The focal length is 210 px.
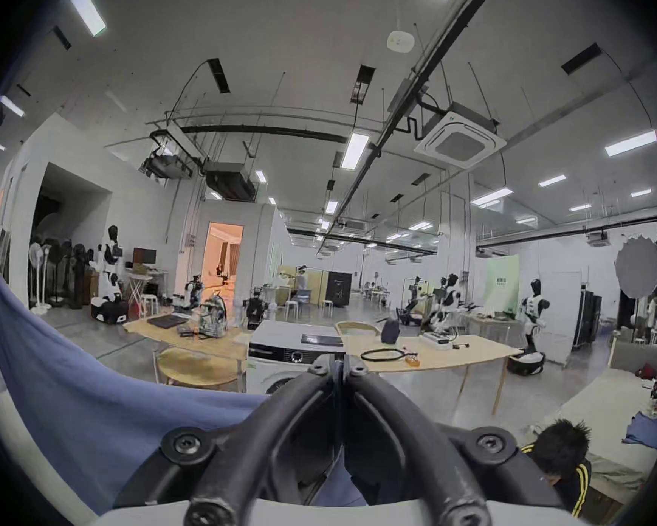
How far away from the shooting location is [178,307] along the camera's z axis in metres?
3.005

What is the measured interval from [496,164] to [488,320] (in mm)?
4730

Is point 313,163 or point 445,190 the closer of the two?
point 445,190

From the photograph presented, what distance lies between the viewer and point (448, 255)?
5.905m

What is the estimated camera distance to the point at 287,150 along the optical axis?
6556mm

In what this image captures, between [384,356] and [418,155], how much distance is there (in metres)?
6.408

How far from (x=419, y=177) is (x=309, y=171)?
420.4 cm

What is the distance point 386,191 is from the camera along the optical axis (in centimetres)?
872.5

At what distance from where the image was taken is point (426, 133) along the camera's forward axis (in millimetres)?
2470

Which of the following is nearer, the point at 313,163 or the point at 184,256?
the point at 184,256

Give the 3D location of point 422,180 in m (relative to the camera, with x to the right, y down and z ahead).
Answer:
(3.590, -3.159, 7.341)

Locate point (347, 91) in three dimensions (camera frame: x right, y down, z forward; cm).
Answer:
(38.8, -382.3, 378.7)

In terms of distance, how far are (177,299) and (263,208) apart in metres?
3.921

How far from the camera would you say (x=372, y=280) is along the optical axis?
8.295 m

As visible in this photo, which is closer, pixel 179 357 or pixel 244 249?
pixel 179 357

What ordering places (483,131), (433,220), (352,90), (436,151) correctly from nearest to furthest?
(483,131) < (436,151) < (352,90) < (433,220)

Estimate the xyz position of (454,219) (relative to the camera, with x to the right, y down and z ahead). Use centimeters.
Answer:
(396.6, -138.3, 593.8)

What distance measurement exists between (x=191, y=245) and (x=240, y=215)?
68.86 inches

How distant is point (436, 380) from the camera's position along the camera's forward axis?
2.554 meters

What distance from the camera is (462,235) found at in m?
5.877

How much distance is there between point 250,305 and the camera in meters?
2.499

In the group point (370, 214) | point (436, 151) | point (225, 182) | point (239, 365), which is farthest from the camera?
point (370, 214)

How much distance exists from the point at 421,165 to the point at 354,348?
22.346 feet
